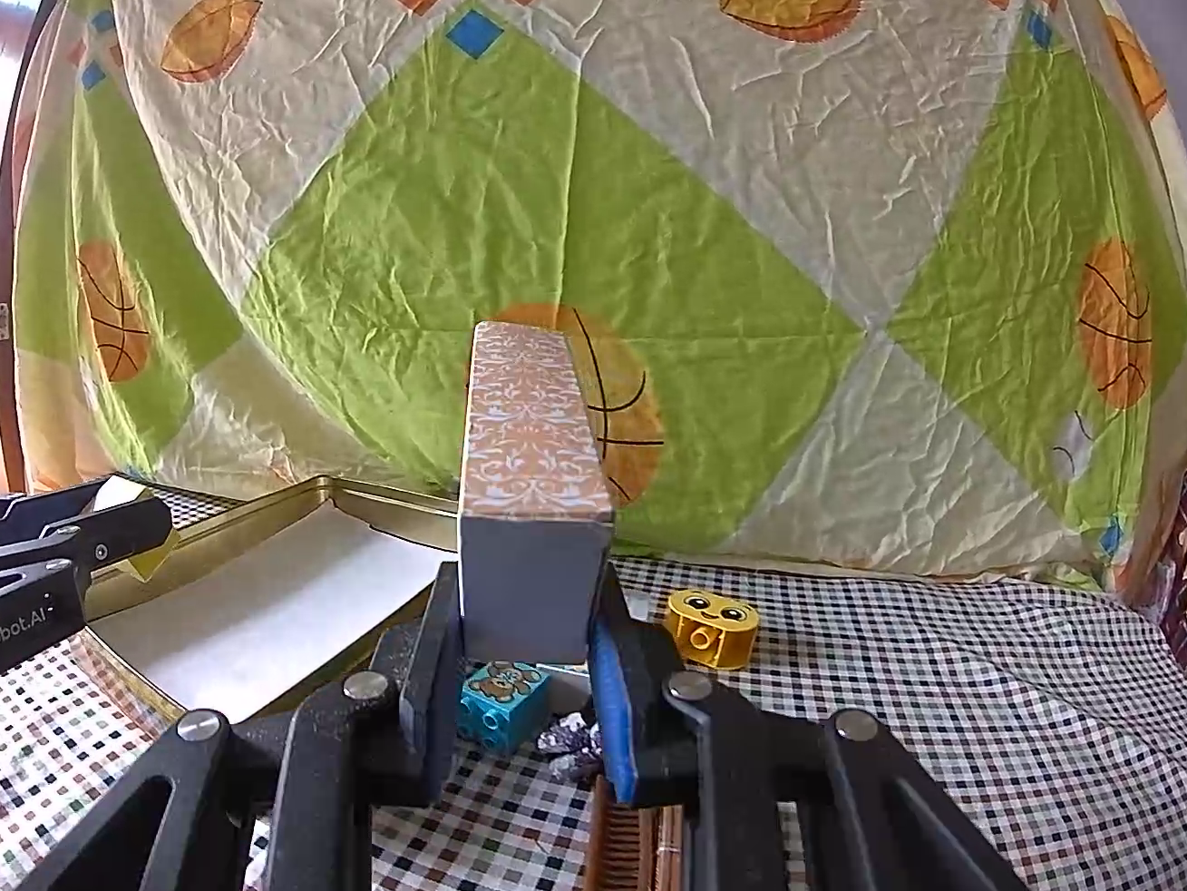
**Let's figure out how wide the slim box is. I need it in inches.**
0.9 inches

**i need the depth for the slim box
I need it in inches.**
3.7 inches

